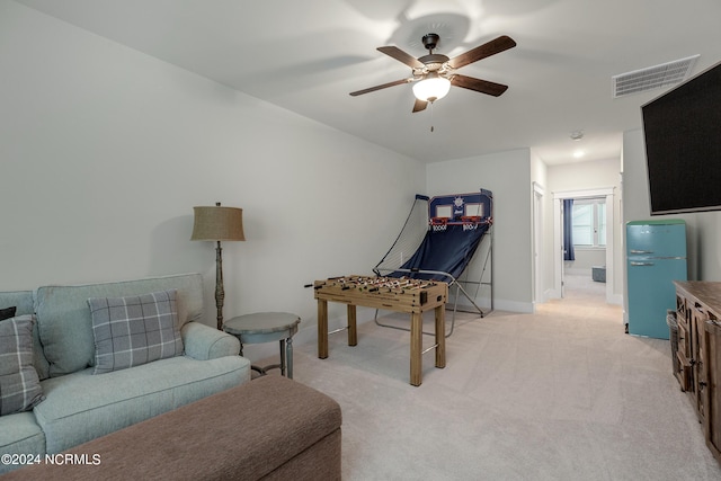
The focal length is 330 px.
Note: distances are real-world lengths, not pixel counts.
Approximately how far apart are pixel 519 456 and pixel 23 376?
244 centimetres

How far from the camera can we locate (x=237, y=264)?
3.02m

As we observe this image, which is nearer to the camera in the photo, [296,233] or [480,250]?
[296,233]

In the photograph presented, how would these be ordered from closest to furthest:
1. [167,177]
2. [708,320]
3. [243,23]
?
1. [708,320]
2. [243,23]
3. [167,177]

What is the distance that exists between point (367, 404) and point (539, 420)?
1113mm

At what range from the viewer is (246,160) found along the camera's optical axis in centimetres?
310

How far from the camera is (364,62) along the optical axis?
252 centimetres

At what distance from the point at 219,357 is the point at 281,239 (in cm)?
163

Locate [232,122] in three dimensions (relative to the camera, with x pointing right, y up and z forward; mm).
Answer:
(-1177, 1089, 2992)

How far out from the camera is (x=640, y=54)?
2408 millimetres

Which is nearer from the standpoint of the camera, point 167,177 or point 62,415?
point 62,415

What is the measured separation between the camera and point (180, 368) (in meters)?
1.77

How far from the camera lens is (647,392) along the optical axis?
7.88 ft

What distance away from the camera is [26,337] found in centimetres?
154

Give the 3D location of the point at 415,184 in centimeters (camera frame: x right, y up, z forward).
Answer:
(95, 98, 566)

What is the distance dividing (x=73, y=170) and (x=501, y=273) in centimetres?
528

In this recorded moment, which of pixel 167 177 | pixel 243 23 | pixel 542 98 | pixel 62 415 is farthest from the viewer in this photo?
pixel 542 98

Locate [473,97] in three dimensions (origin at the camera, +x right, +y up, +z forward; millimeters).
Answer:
(1099, 1388, 3154)

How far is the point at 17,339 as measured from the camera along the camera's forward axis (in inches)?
58.9

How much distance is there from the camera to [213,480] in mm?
1044

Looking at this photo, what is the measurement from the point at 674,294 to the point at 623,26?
9.62 ft

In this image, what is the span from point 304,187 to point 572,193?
16.4 ft
